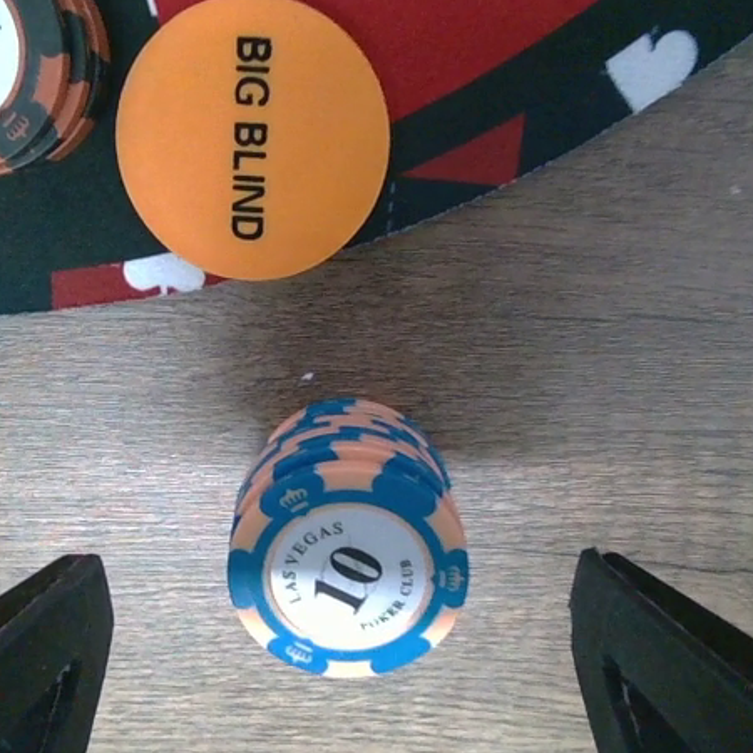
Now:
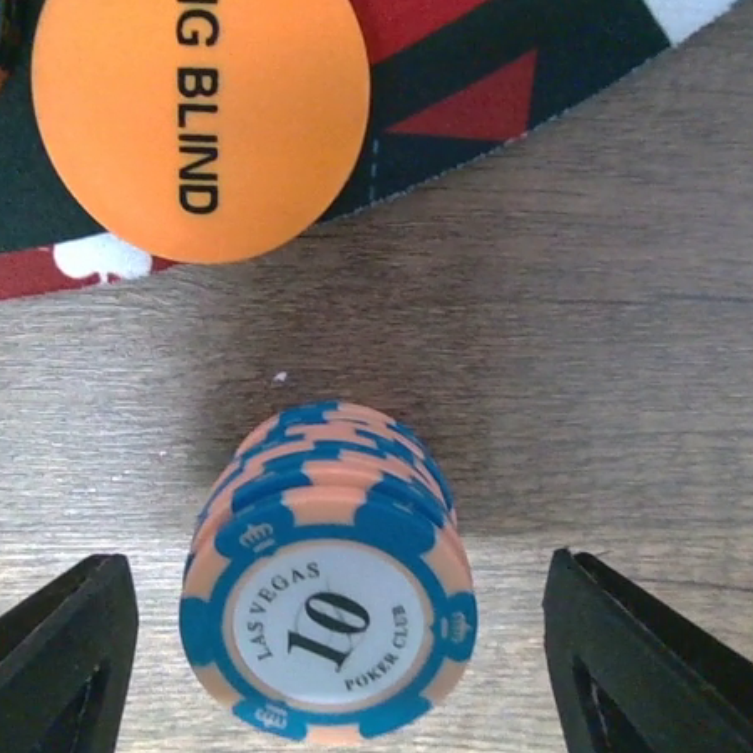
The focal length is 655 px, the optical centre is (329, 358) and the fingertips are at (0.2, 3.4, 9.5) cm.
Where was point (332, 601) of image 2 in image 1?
[352, 554]
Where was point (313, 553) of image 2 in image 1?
[338, 514]
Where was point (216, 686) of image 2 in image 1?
[255, 626]
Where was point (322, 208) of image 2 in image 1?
[348, 236]
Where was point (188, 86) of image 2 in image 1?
[242, 137]
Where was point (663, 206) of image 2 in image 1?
[629, 241]
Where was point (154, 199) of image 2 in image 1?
[210, 227]
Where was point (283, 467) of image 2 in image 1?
[314, 446]
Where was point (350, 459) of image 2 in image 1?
[368, 440]
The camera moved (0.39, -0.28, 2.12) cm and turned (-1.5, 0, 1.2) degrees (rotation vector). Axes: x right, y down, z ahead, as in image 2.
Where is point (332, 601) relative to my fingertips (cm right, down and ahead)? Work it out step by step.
Same point in image 1: (352, 554)
Lens distortion: small
With the camera's turn undone = (352, 554) rotated by (1.5, 0, -1.2) degrees = (356, 535)
Parallax in y = 535 − 601 = -66 px
Pixels from centre = 535 − 358 = 177 px
Depth = (focal length × move down − pixels from centre × move ahead) ÷ parallax = (655 × (-0.28) − 177 × 2.12) ÷ (-66) = (-183.4 − 375.24) ÷ (-66) = -558.64 ÷ (-66) = 8.5 cm
Right of the camera = (x − centre x) × depth ÷ focal length = (332 − 329) × 8.5 ÷ 655 = 0.0 cm
Down from the camera = (y − centre y) × depth ÷ focal length = (601 − 358) × 8.5 ÷ 655 = 3.2 cm
From the fingertips = (right, down, depth) − fingertips = (0.0, 3.2, 8.5) − (0.2, 3.4, 9.5) = (-0.2, -0.2, -1.0) cm
Between the fingers? yes
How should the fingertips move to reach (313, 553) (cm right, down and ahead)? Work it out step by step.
Same point in image 1: (338, 514)
Lens distortion: small
With the camera's turn undone = (338, 514) rotated by (1.5, 0, -1.2) degrees = (341, 496)
Parallax in y = 496 − 553 = -57 px
Pixels from centre = 496 − 358 = 138 px
Depth = (focal length × move down − pixels from centre × move ahead) ÷ parallax = (655 × (-0.28) − 138 × 2.12) ÷ (-57) = (-183.4 − 292.56) ÷ (-57) = -475.96 ÷ (-57) = 8.4 cm
Right of the camera = (x − centre x) × depth ÷ focal length = (313 − 329) × 8.4 ÷ 655 = -0.2 cm
Down from the camera = (y − centre y) × depth ÷ focal length = (553 − 358) × 8.4 ÷ 655 = 2.5 cm
From the fingertips = (right, down, depth) − fingertips = (-0.2, 2.5, 8.4) − (0.2, 3.4, 9.5) = (-0.4, -0.9, -1.1) cm
Between the fingers? maybe
